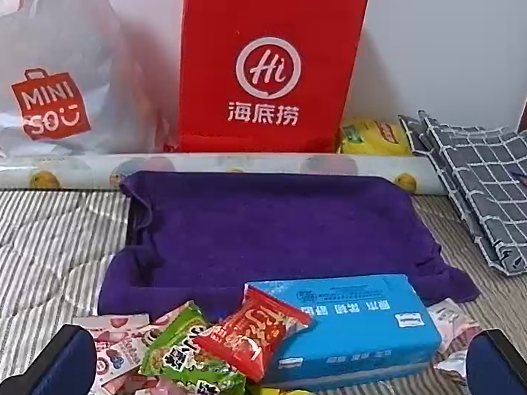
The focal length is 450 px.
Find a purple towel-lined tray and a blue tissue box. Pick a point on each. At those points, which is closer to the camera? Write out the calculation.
Purple towel-lined tray: pixel (205, 235), depth ≈ 50.7 cm
Blue tissue box: pixel (372, 330), depth ≈ 34.8 cm
Compare the depths: 34.8 < 50.7
Answer: blue tissue box
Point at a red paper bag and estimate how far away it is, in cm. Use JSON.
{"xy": [270, 43], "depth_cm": 54.9}
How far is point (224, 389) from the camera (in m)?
0.285
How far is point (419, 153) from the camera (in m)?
0.694
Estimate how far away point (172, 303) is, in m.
0.380
